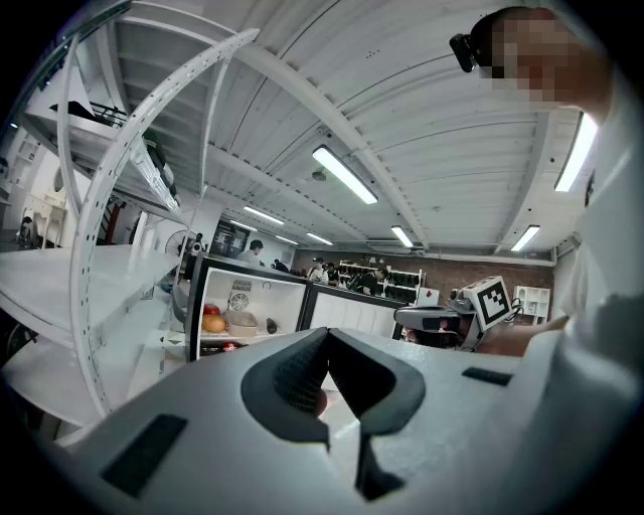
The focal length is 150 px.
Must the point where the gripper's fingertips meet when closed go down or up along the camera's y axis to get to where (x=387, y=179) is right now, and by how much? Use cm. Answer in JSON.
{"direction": "up", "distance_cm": 114.2}

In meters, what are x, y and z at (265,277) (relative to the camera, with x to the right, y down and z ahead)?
(-0.200, 0.075, 0.501)

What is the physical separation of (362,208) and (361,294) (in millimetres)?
2979

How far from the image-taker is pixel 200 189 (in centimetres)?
132.0

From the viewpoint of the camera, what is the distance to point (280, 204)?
155.88 inches

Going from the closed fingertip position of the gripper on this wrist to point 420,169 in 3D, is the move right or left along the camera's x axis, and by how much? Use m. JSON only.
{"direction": "right", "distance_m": 1.292}

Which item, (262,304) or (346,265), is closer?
(262,304)

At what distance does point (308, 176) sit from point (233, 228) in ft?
11.00

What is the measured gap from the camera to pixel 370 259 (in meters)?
4.77

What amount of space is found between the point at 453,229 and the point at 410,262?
1.73m

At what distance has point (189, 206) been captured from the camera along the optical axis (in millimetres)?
3729

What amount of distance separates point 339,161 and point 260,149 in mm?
1416

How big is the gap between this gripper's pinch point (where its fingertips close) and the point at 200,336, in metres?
0.53

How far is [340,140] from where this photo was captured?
161.0cm

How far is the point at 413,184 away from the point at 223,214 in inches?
201.27

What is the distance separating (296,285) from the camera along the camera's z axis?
658 mm

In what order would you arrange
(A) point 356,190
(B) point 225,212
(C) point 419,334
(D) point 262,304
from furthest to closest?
(B) point 225,212 → (A) point 356,190 → (D) point 262,304 → (C) point 419,334

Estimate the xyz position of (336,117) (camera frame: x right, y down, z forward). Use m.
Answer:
(0.132, -1.375, 1.197)

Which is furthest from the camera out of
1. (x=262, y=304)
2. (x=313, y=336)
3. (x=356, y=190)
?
(x=356, y=190)

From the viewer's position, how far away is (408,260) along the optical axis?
4386 millimetres

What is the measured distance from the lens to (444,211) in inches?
92.86

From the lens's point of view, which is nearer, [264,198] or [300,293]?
[300,293]

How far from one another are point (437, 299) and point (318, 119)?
14.995 ft

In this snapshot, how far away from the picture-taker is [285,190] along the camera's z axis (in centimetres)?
304.4

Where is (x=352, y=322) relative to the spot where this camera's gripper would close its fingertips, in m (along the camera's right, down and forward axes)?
(0.110, 0.217, 0.466)

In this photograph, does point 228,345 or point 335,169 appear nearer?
point 228,345

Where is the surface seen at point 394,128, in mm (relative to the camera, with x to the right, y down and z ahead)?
(756, -1344, 1236)
